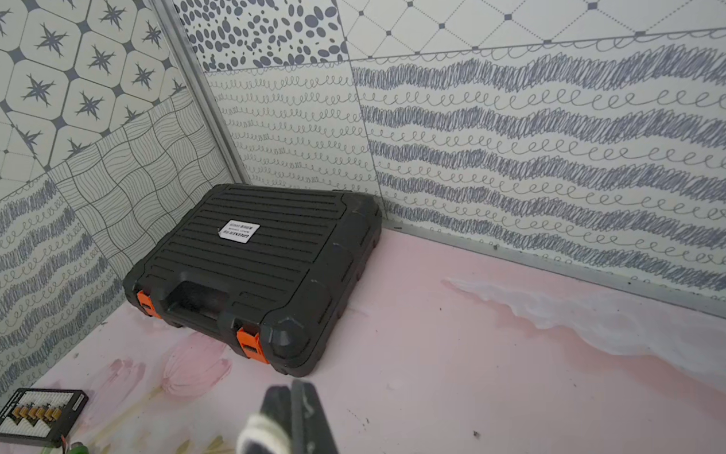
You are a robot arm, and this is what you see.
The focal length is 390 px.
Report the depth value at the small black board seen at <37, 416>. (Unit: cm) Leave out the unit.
50.1
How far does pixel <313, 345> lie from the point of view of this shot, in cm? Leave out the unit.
47.8
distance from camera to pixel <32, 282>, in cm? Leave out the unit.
57.9
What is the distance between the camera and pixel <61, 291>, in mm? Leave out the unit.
621
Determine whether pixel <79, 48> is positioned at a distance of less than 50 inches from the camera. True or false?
True.
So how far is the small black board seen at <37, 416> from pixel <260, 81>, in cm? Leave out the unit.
60.4
